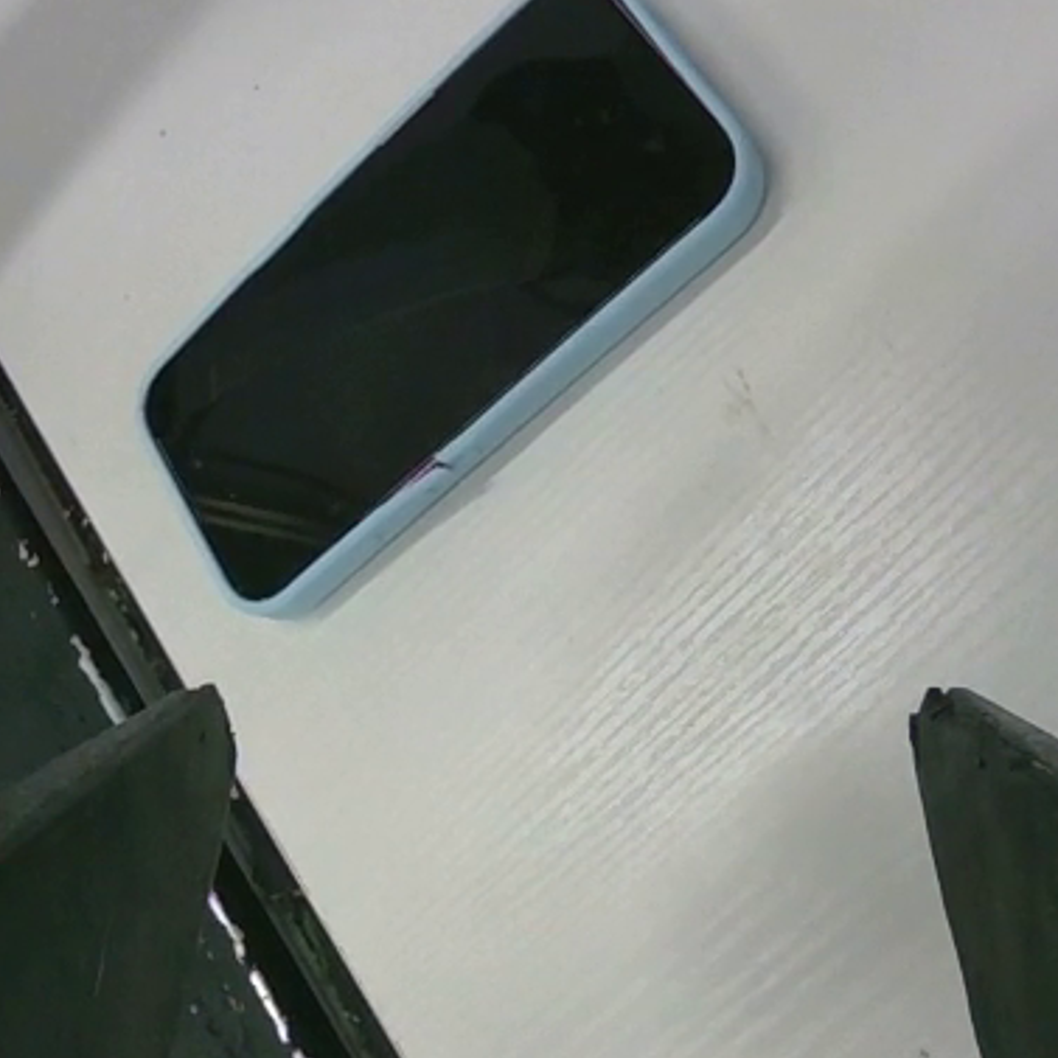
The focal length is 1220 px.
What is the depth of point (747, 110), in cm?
24.6
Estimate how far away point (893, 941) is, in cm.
21.3
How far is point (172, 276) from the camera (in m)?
0.31
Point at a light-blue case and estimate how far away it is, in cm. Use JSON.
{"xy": [593, 340], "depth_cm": 24.7}
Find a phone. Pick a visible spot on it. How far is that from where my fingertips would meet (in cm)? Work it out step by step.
Where the fingertips would meet: pixel (570, 713), depth ≈ 15.0 cm
Phone: pixel (543, 200), depth ≈ 25.1 cm
Forward = object depth - fingertip depth = 25.1 - 15.0 = 10.1 cm
Right of the fingertips ≈ -0.7 cm
Down from the fingertips ≈ -9.5 cm
Distance = sqrt(forward^2 + right^2 + down^2) = sqrt(10.1^2 + (-0.7)^2 + (-9.5)^2) = 13.9 cm
